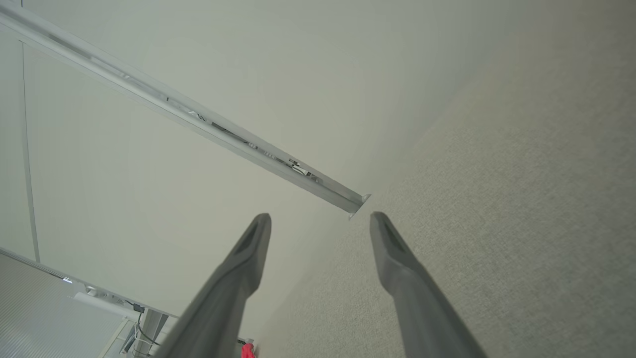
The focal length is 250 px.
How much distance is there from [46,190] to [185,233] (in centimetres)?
48.4

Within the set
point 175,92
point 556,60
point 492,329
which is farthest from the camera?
point 175,92

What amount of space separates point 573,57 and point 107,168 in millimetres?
1005

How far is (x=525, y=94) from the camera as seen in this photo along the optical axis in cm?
23.4

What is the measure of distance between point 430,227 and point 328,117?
45.1cm

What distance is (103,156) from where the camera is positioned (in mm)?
708

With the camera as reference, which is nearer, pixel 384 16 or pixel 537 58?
pixel 537 58

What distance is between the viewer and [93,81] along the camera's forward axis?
0.610m

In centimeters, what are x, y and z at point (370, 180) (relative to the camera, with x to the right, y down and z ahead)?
(16.1, 0.6, 72.4)

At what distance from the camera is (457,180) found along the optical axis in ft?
0.825

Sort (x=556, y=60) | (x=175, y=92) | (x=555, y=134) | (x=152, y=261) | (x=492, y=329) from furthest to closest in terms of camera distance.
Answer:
1. (x=152, y=261)
2. (x=175, y=92)
3. (x=556, y=60)
4. (x=555, y=134)
5. (x=492, y=329)

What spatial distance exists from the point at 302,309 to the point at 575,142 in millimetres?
417

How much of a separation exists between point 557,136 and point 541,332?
14.1 cm

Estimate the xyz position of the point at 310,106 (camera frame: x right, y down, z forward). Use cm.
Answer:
(-1.4, -18.6, 62.8)

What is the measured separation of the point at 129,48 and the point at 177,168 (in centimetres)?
32.1

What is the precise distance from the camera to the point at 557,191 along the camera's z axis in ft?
0.521

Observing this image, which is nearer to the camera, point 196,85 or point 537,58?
point 537,58

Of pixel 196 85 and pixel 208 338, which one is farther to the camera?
pixel 196 85

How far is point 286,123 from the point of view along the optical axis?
65.4 cm

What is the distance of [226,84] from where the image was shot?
61.0cm

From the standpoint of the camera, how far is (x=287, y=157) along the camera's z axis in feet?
2.303

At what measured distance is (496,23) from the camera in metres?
0.505

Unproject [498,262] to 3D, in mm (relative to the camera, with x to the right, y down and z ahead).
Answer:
(129, 59, 170)
